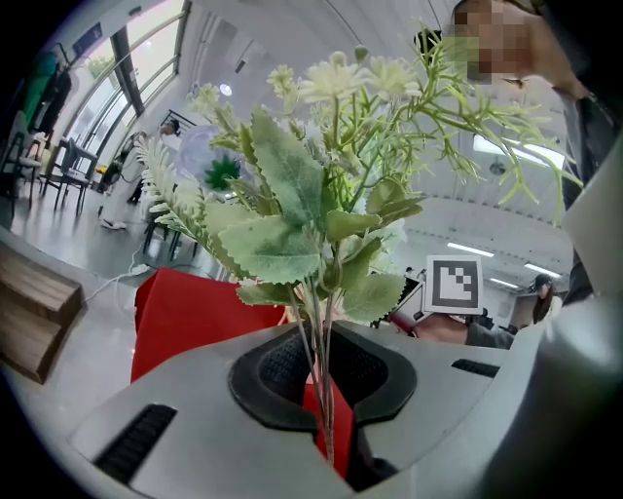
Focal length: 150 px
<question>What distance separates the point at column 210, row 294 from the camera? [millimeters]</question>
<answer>Around 379 mm.</answer>
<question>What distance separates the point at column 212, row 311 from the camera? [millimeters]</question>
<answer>Around 313 mm.</answer>
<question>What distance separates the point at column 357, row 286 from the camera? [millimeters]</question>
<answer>Around 106 mm.</answer>
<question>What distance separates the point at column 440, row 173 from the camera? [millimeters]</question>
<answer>Around 1701 mm.</answer>
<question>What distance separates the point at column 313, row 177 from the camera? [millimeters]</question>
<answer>Around 86 mm.</answer>
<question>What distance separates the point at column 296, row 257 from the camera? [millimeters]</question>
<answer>Around 92 mm.</answer>
